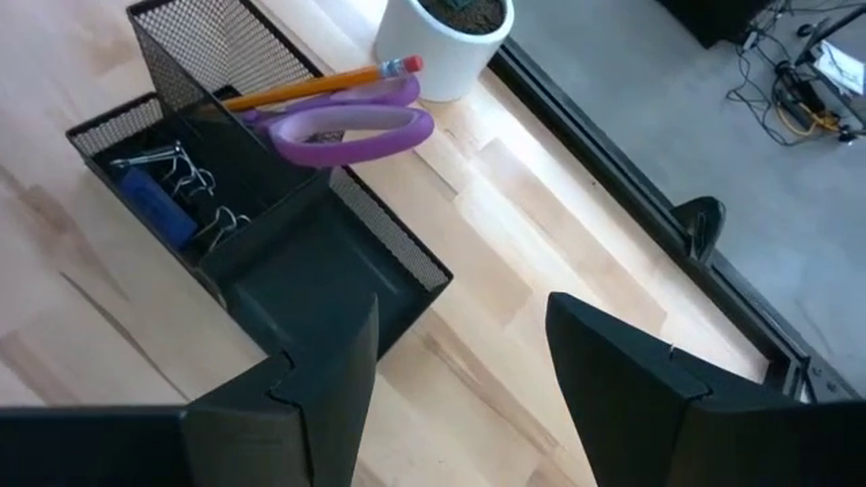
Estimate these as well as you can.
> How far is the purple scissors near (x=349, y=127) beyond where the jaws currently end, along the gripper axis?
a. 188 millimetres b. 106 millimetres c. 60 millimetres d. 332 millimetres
b
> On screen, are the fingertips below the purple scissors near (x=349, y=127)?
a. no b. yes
b
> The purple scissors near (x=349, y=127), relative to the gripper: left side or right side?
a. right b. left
b
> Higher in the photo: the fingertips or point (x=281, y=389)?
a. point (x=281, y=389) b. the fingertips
b
